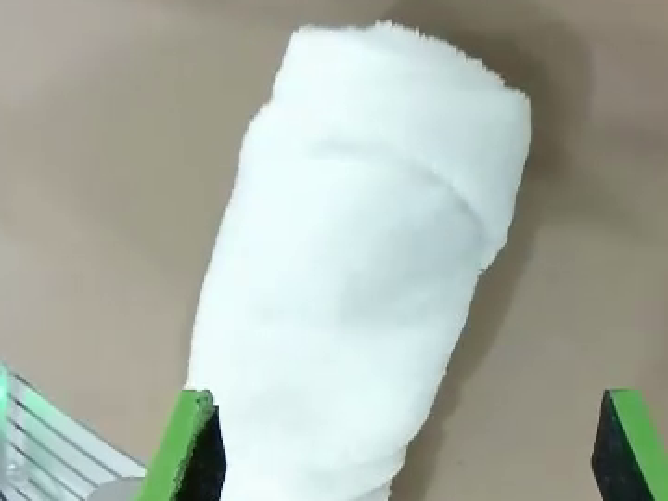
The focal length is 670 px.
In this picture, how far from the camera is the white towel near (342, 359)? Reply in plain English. As far as I can tell, the white towel near (342, 359) is 18.7 centimeters from the camera.
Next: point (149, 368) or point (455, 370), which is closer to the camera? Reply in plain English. In the comparison between point (149, 368) and point (455, 370), the closer to the camera is point (455, 370).
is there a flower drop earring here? no
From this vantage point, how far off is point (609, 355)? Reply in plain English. Point (609, 355) appears at a camera distance of 22.0 centimeters.
